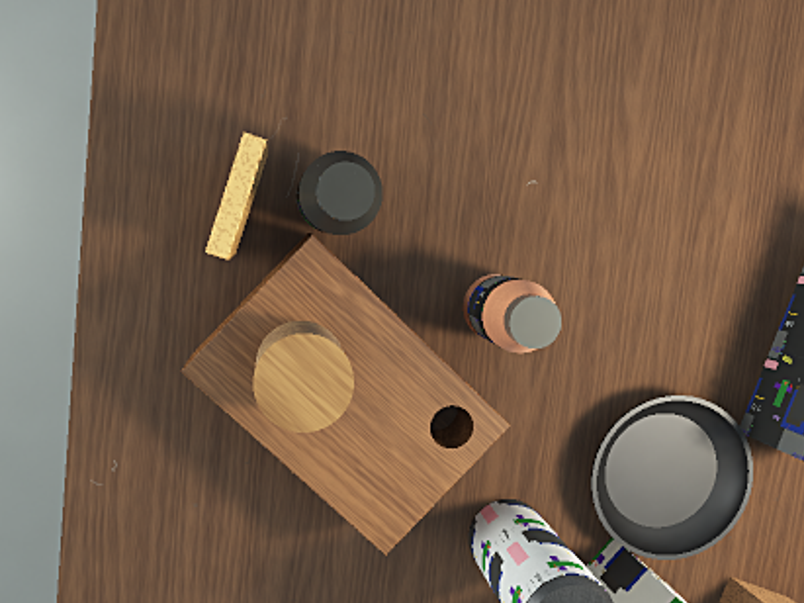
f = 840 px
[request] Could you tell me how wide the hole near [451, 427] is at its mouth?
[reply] 26 mm.
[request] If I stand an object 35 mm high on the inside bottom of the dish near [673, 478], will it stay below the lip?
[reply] No.
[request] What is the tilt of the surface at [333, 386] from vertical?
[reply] 90°.
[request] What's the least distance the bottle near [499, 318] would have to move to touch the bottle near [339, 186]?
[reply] 85 mm.
